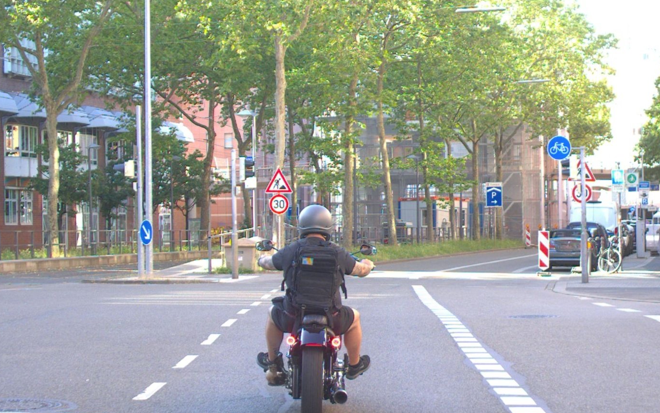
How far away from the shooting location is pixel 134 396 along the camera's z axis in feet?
45.2

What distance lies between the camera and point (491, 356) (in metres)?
17.6

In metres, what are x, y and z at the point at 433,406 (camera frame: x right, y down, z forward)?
(0.83, 1.59, 13.17)

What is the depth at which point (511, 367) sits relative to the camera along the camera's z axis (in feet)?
53.3

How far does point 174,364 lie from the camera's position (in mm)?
16810

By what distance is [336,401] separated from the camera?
1180 cm

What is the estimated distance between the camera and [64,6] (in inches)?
2312

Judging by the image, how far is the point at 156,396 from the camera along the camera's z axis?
541 inches

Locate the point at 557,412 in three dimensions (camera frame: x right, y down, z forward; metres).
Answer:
(1.77, 1.59, 12.73)

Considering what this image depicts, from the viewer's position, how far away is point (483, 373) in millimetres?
15649

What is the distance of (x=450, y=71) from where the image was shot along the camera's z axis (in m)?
73.0
